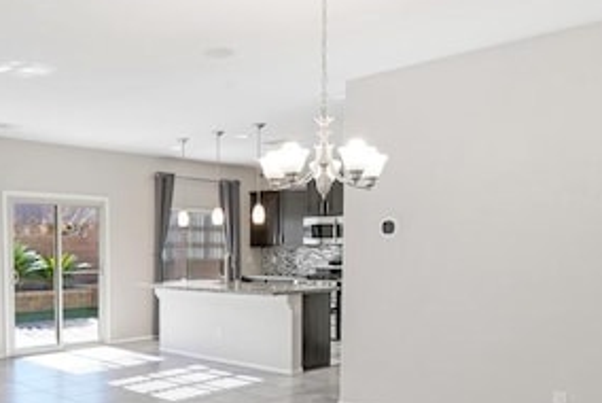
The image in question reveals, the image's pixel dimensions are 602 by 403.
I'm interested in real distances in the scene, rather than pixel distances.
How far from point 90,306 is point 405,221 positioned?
16.7ft

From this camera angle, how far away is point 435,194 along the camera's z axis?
201 inches

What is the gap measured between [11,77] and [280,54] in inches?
83.8

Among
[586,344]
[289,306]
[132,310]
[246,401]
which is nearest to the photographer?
[586,344]

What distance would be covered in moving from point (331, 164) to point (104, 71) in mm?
2429

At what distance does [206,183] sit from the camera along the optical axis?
10271 mm

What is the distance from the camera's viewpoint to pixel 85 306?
8378 millimetres

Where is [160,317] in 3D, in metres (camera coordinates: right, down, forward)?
(-1.97, 1.61, 8.55)

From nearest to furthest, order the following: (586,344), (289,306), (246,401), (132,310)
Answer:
(586,344)
(246,401)
(289,306)
(132,310)

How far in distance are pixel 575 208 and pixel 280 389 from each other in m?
3.00

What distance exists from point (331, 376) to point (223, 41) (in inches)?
155

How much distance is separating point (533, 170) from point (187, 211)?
242 inches

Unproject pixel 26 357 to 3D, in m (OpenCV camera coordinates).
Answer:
(-3.41, 1.93, 7.25)

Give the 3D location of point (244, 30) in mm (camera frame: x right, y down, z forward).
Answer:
(-385, -1054, 4166)

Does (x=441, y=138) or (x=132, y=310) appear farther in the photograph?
(x=132, y=310)

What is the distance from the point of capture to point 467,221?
4.96 m

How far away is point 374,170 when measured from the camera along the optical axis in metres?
3.17

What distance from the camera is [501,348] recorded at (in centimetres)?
477

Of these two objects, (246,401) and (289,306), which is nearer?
(246,401)

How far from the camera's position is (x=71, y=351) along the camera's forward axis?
781 centimetres

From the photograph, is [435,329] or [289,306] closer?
[435,329]

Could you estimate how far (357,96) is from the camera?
17.9ft

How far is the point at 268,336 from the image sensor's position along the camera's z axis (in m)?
7.10
